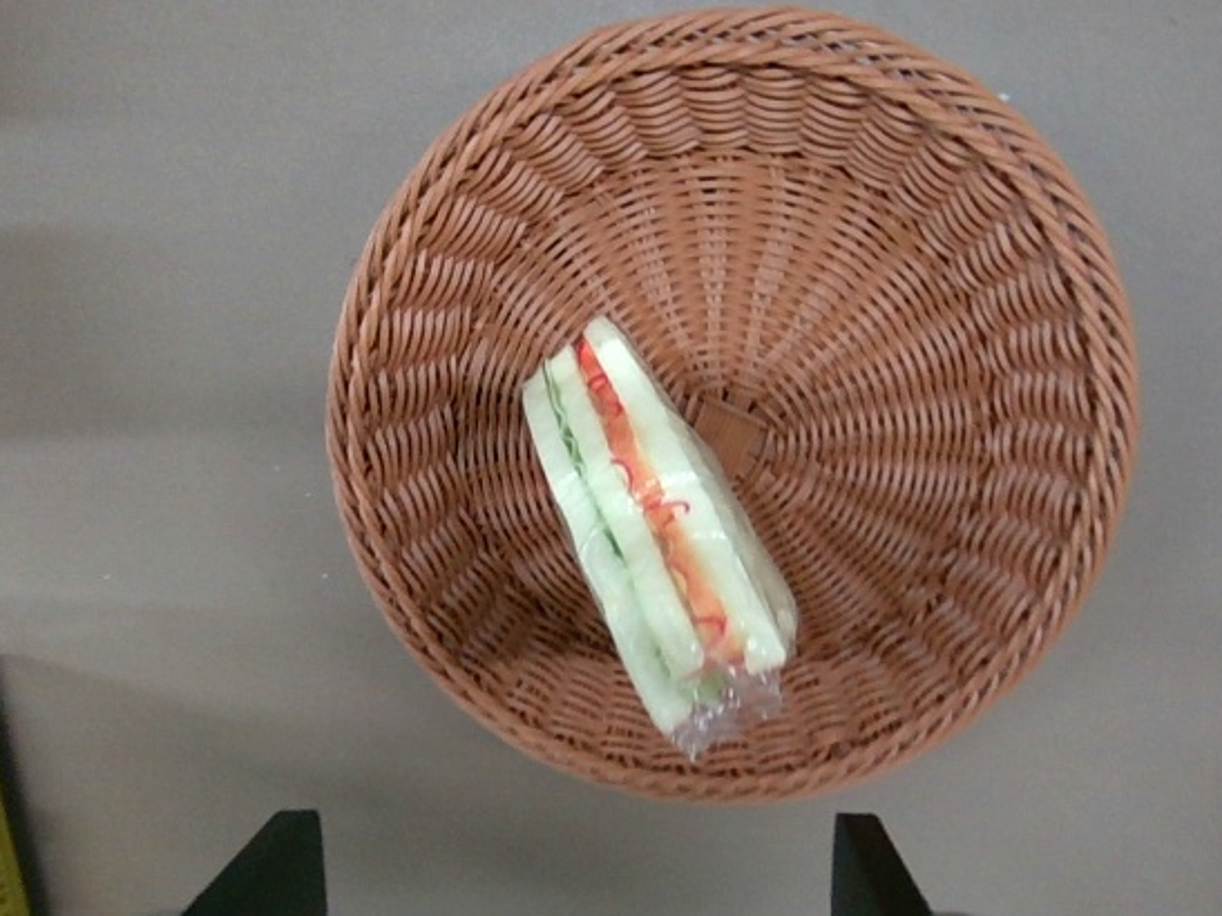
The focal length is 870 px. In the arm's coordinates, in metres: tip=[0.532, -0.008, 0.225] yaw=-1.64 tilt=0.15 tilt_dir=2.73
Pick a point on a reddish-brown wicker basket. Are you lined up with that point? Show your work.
Reddish-brown wicker basket: pixel (934, 336)
Spot straight below the gripper: (628, 594)
Gap right in the picture ≈ 0.115 m
Gap up in the picture ≈ 0.075 m
Picture right, in the arm's axes = (cos(yaw), sin(yaw)) = (cos(-1.64), sin(-1.64)) = (-0.069, -0.998)
Picture up, in the arm's axes = (-sin(yaw), cos(yaw)) = (0.998, -0.069)
Move = gap right · picture right + gap up · picture up = 0.115 · (-0.069, -0.998) + 0.075 · (0.998, -0.069) = (0.067, -0.120) m
New position = tip + move = (0.532, -0.008) + (0.067, -0.120) = (0.599, -0.128) m
Length of the move = √(0.067² + (-0.120)²) = 0.137 m
Lined up (within 0.02 m)? 0.137 ≥ 0.02, so no
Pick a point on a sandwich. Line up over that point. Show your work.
Sandwich: pixel (655, 526)
Spot straight below the gripper: (628, 594)
Gap right in the picture ≈ 0.009 m
Gap up in the picture ≈ 0.020 m
Picture right, in the arm's axes = (cos(yaw), sin(yaw)) = (cos(-1.64), sin(-1.64)) = (-0.069, -0.998)
Picture up, in the arm's axes = (-sin(yaw), cos(yaw)) = (0.998, -0.069)
Move = gap right · picture right + gap up · picture up = 0.009 · (-0.069, -0.998) + 0.020 · (0.998, -0.069) = (0.019, -0.010) m
New position = tip + move = (0.532, -0.008) + (0.019, -0.010) = (0.551, -0.018) m
Length of the move = √(0.019² + (-0.010)²) = 0.021 m
Lined up to begin with (within 0.02 m)? 0.021 ≥ 0.02, so no
